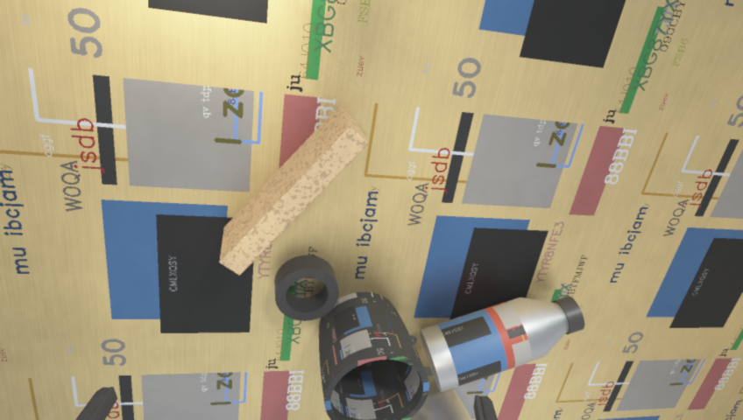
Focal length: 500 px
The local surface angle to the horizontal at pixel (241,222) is 90°.
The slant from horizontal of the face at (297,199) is 0°.
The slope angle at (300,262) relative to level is 90°.
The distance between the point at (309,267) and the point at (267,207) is 7 cm.
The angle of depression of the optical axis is 61°.
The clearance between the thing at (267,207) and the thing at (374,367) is 9 cm.
